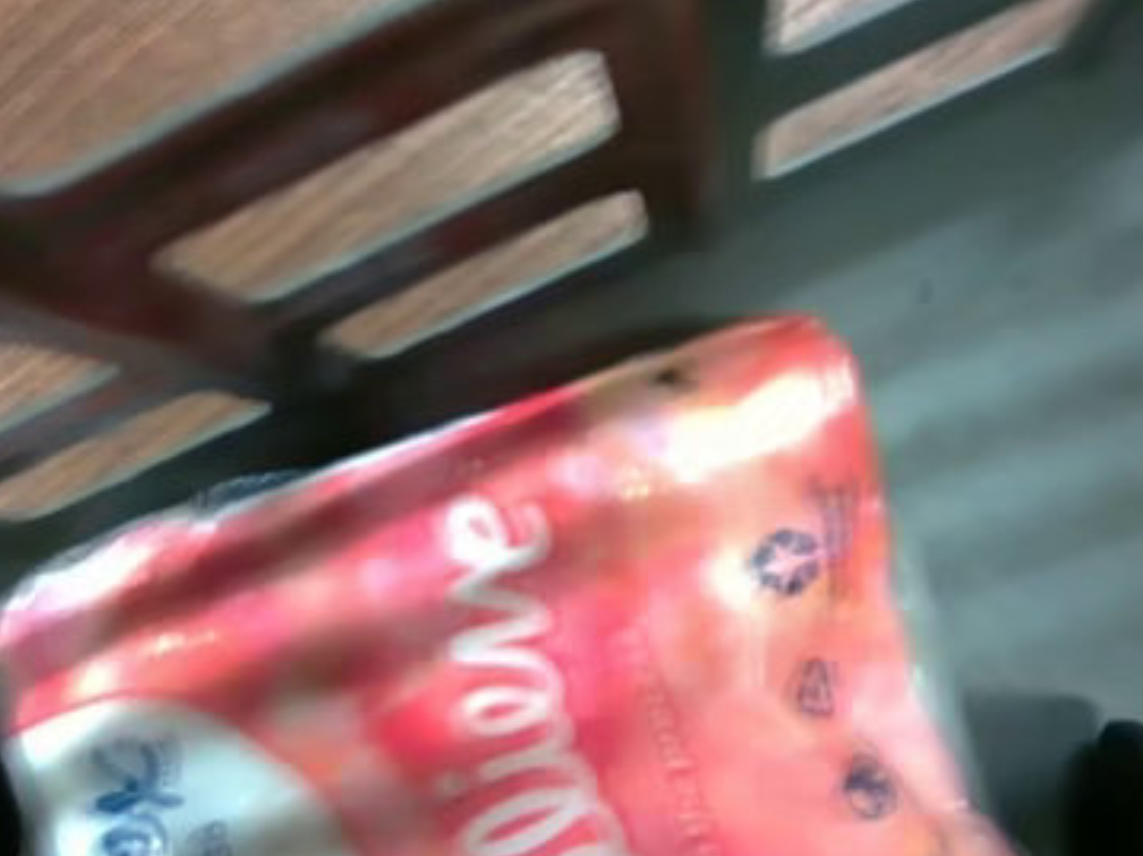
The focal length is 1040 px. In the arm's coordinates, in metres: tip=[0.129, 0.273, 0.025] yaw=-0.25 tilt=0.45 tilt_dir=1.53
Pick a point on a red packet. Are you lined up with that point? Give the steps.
Red packet: at (470, 726)
Where the gripper would land: (537, 787)
Offset right in the picture ~ -0.003 m
Offset up in the picture ~ 0.012 m
Picture right, in the arm's axes = (cos(yaw), sin(yaw)) = (cos(-0.25), sin(-0.25)) = (0.969, -0.247)
Picture up, in the arm's axes = (-sin(yaw), cos(yaw)) = (0.247, 0.969)
Move = offset right * picture right + offset up * picture up = -0.003 * (0.969, -0.247) + 0.012 * (0.247, 0.969) = (0.000, 0.012) m
New position = tip + move = (0.129, 0.273) + (0.000, 0.012) = (0.129, 0.285) m
Length of the move = sqrt(0.000**2 + 0.012**2) = 0.012 m
Lined up (within 0.02 m)? 0.012 < 0.02, so yes
